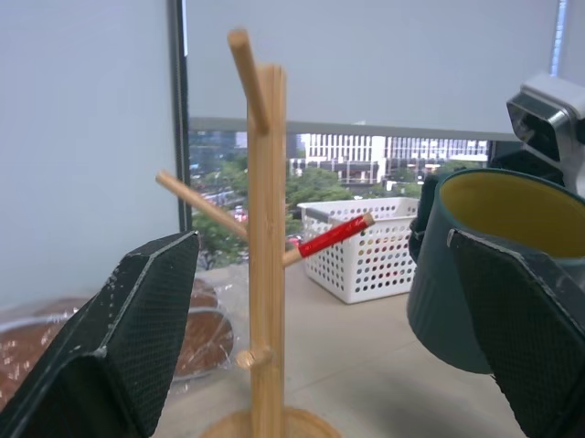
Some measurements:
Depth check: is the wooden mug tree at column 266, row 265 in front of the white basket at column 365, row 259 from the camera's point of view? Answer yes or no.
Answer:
Yes.
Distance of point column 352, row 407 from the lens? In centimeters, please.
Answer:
Point column 352, row 407 sits about 33.9 centimeters away.
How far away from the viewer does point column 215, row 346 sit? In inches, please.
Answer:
14.7 inches.
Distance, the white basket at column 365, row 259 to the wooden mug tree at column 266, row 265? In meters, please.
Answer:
I'd say 0.362 meters.
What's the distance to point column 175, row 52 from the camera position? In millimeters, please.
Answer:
Roughly 687 millimeters from the viewpoint.
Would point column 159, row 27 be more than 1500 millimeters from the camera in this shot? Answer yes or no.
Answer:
No.
